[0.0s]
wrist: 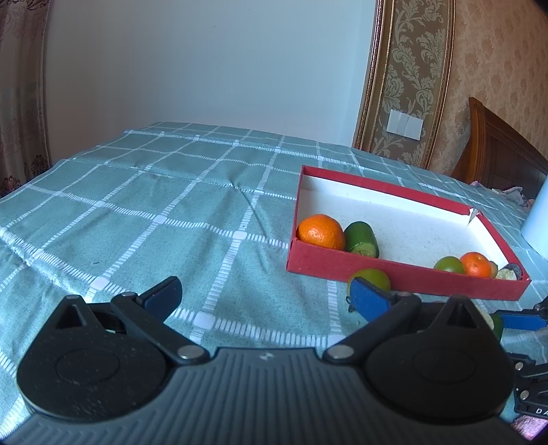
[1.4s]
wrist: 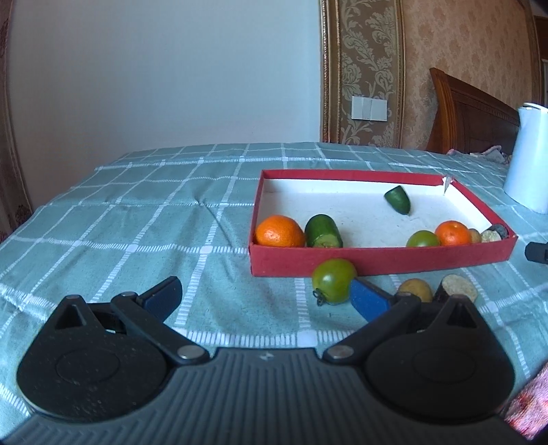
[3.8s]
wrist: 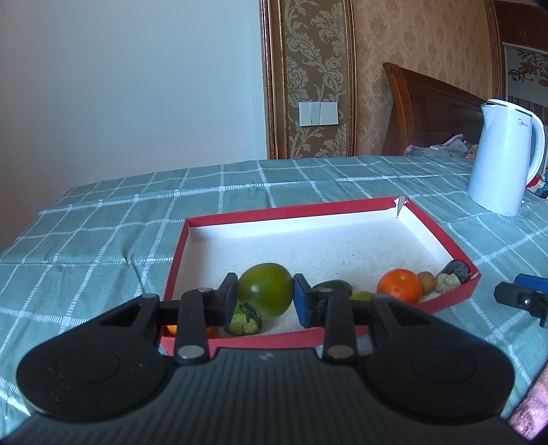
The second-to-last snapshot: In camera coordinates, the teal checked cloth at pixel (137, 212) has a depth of 32.3 centimetres.
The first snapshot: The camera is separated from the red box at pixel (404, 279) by 19.2 centimetres.
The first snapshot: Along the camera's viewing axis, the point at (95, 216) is 23.7 centimetres out.
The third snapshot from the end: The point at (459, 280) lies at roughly 18.2 centimetres from the camera.
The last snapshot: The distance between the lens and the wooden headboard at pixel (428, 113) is 105.9 centimetres.
